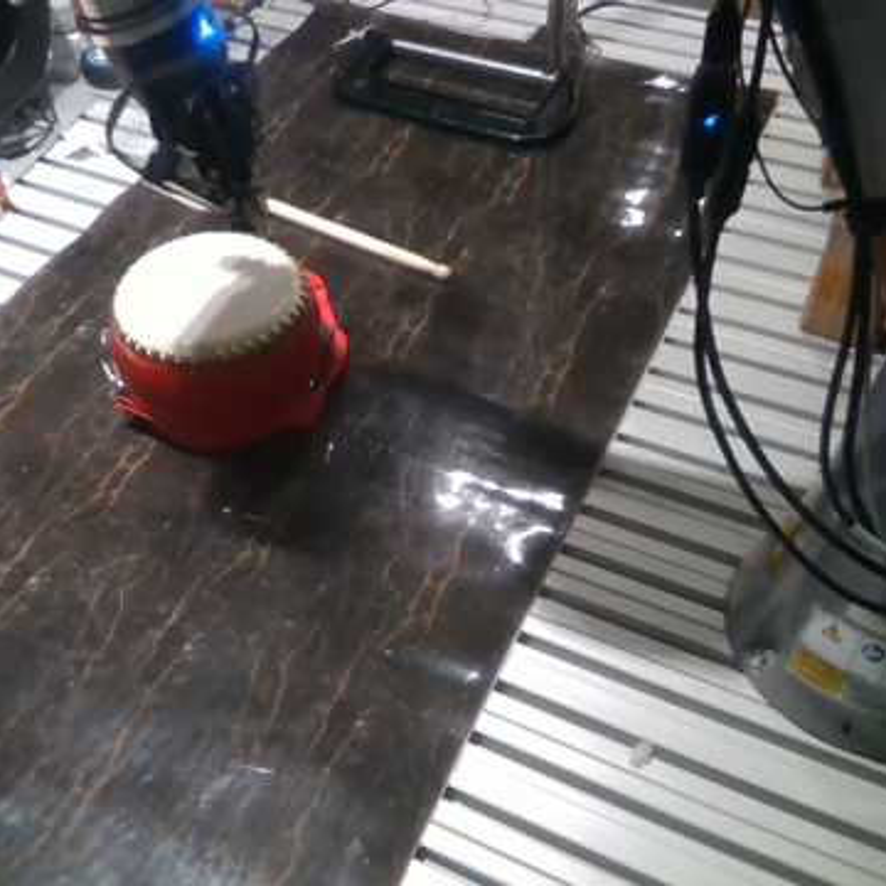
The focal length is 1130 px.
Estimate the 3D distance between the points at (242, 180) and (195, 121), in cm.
7.5
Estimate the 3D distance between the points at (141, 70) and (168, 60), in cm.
1.9
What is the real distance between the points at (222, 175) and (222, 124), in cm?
3.5
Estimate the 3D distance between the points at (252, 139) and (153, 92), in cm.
10.6
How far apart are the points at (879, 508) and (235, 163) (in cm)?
49.3
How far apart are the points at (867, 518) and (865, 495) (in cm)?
1.3
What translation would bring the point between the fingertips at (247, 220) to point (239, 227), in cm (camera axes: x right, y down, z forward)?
-0.3, 0.9, -1.8
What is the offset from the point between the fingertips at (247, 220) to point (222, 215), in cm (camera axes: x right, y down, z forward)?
-1.5, 0.1, -2.3
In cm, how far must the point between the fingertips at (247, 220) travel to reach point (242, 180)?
3.4
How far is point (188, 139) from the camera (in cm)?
76.2
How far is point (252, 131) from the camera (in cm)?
82.0
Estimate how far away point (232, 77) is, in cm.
79.2
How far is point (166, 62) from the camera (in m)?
0.71
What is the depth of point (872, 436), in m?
0.69
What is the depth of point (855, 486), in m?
0.69
